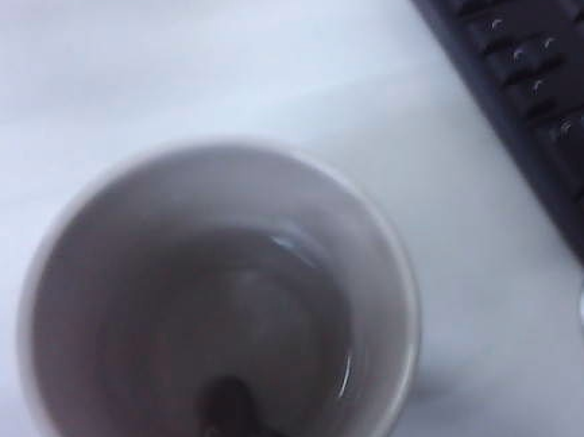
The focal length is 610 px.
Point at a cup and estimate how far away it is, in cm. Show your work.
Position in the image: (69, 238)
Endpoints: (45, 423), (389, 242)
Size in the image = √((389 - 45)² + (423 - 242)²) = 389 px
True size ≈ 8.1 cm
Distance from the camera = focal length · true size / size in the image = 610 · 8.1 / 389 = 12.7 cm
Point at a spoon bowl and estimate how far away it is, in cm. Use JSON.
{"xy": [224, 406], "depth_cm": 20.3}
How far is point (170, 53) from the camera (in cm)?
29.3
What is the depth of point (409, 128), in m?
0.303
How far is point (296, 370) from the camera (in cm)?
21.1
